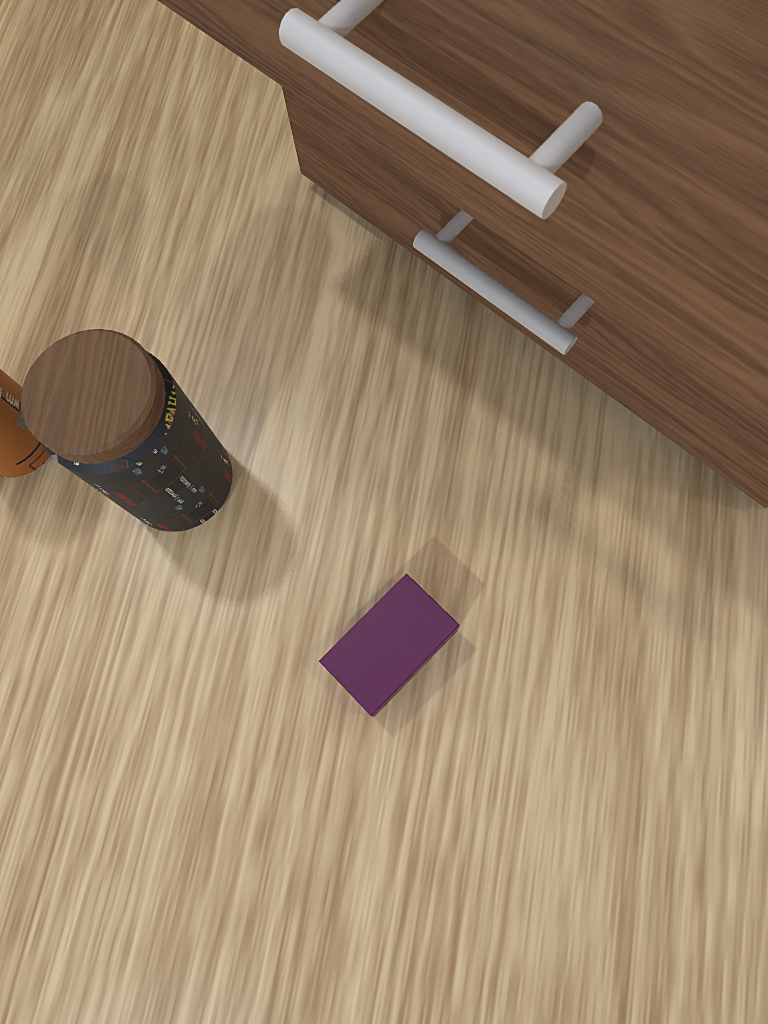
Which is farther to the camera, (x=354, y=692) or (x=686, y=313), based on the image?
(x=354, y=692)

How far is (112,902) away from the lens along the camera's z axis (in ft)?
1.244

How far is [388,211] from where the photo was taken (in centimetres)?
44.7

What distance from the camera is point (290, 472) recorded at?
44.2 cm

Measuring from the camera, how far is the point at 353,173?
1.449 feet

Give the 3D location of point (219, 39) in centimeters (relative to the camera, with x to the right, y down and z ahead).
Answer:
(-7.2, -20.8, 31.3)

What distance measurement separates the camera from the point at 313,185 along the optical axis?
50.2 cm

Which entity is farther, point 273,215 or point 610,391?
point 273,215

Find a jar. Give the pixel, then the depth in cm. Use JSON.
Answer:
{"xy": [126, 429], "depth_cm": 31.2}

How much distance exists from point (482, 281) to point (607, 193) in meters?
0.148

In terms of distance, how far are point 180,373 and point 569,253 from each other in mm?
288

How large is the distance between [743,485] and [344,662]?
0.246m

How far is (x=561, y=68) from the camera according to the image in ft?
0.655

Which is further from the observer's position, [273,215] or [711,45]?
[273,215]

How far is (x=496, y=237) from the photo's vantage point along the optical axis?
389mm

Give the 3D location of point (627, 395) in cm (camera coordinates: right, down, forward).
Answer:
(14.3, -6.8, 41.8)

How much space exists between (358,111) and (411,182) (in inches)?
5.06

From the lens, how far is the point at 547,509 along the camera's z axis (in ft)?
1.401
